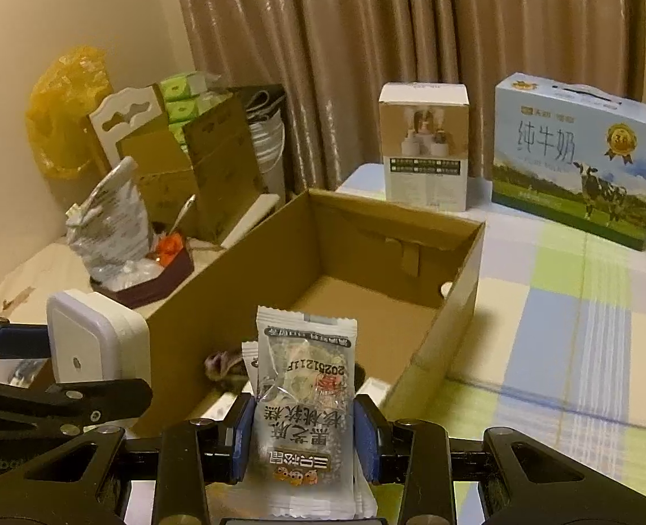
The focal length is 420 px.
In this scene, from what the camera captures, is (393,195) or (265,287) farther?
(393,195)

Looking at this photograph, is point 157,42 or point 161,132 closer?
point 161,132

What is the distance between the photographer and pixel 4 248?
4.146ft

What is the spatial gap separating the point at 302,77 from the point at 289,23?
22.9cm

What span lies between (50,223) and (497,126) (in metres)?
1.582

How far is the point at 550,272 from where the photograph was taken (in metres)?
0.517

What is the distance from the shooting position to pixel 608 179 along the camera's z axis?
0.512 metres

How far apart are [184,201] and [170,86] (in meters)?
0.483

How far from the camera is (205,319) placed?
1.314ft

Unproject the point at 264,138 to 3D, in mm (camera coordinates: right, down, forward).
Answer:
(-214, -470, 1537)

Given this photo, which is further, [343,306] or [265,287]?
[343,306]

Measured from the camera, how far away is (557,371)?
0.391 metres

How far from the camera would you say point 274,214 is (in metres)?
0.461

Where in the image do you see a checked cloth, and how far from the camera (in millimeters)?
[586, 318], 442 millimeters

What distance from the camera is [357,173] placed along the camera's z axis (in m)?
0.808

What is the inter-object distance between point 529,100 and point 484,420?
17.78 inches

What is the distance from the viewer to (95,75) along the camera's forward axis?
125.9cm

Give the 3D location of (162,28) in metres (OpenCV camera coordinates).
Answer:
(-0.741, -1.143, 1.705)
